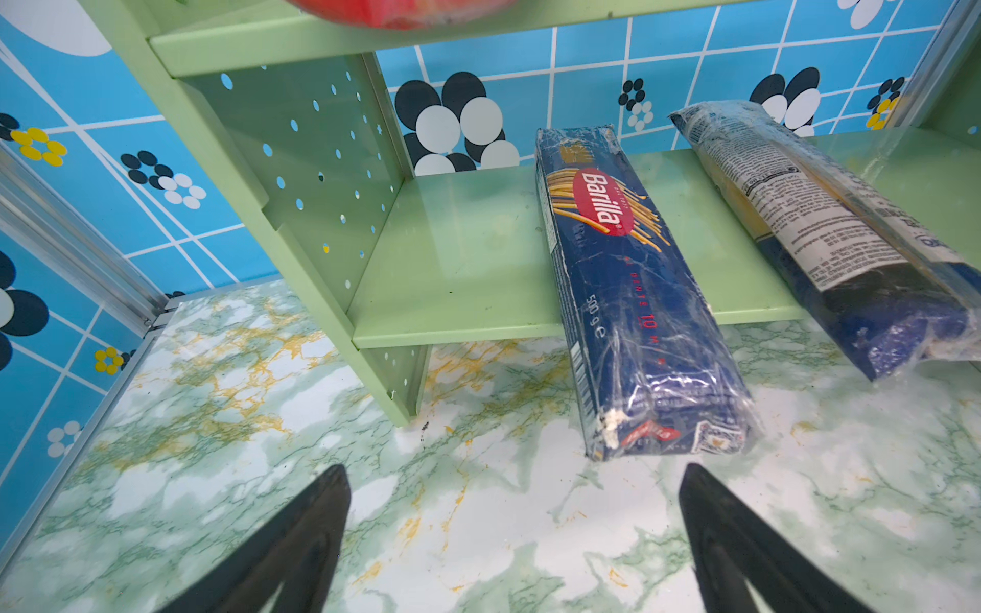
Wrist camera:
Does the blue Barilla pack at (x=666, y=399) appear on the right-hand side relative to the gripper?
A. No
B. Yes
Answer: B.
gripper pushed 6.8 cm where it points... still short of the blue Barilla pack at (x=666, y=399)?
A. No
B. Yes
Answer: A.
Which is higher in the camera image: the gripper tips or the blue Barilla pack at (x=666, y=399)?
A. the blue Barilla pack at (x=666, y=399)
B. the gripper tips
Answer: A.
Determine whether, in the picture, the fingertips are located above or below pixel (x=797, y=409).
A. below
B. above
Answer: A.
